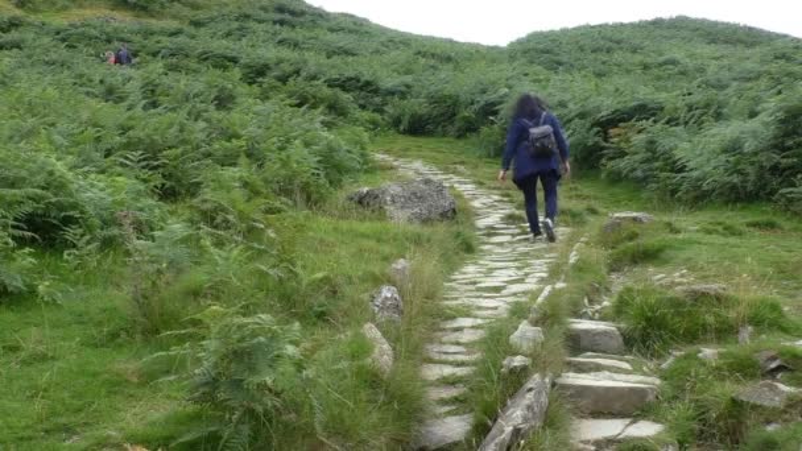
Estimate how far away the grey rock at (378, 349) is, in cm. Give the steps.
Edges: (372, 323), (386, 375)
Actual span ≈ 38.7 cm
Apparent span = √((386 − 372)² + (375 − 323)²) = 54 px
Focal length ≈ 850 px
Depth = focal length × actual span ÷ apparent span = 850 × 38.7 ÷ 54 = 609.2 cm
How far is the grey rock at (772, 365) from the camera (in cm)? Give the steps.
Edges: (762, 373), (788, 364)
Actual span ≈ 19.7 cm
Apparent span = √((788 − 762)² + (373 − 364)²) = 28 px
Depth = focal length × actual span ÷ apparent span = 850 × 19.7 ÷ 28 = 598.0 cm
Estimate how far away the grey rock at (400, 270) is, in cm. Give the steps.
Edges: (399, 258), (399, 286)
Actual span ≈ 26.6 cm
Apparent span = 286 − 258 = 28 px
Depth = focal length × actual span ÷ apparent span = 850 × 26.6 ÷ 28 = 807.5 cm
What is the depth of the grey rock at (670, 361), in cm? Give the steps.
Edges: (659, 369), (682, 351)
Actual span ≈ 21.8 cm
Apparent span = √((682 − 659)² + (369 − 351)²) = 29 px
Depth = focal length × actual span ÷ apparent span = 850 × 21.8 ÷ 29 = 639.0 cm
